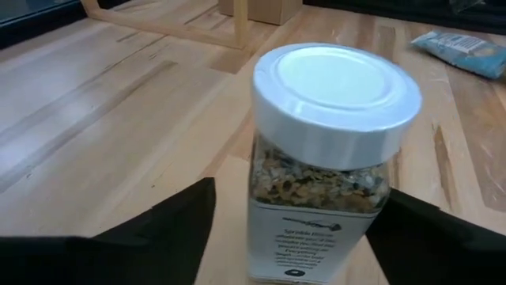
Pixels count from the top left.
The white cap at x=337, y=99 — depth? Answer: I'd estimate 6.7 centimeters.
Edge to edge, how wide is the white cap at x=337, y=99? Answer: Somewhere near 4.2 centimeters.
